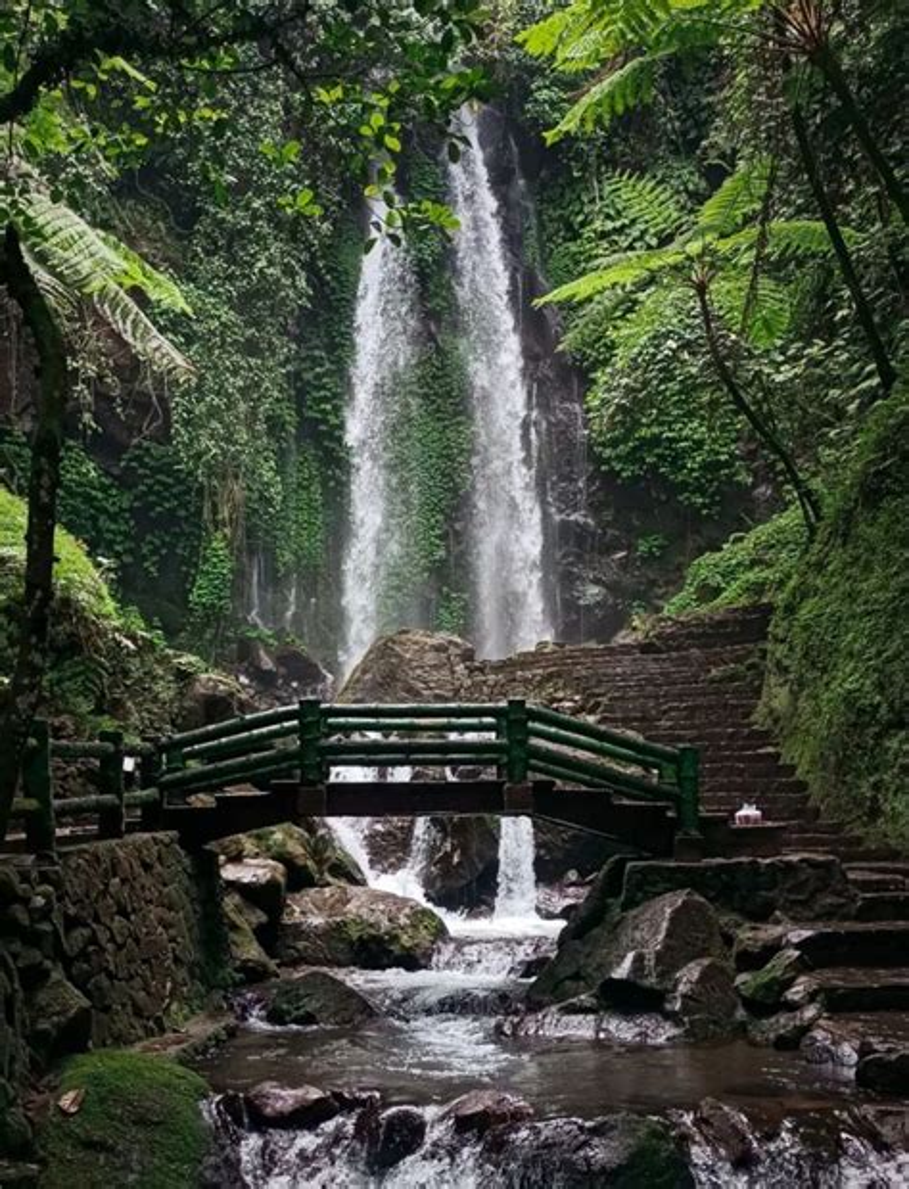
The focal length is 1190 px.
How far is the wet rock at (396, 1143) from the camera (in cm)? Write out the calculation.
Edge pixels: (397, 1108), (397, 1165)
Actual size ~ 31.7 cm
Size in pixels = 1165 - 1108 = 57 px
Distance from the camera = focal length * actual size / size in pixels = 1190 * 31.7 / 57 = 661.8 cm
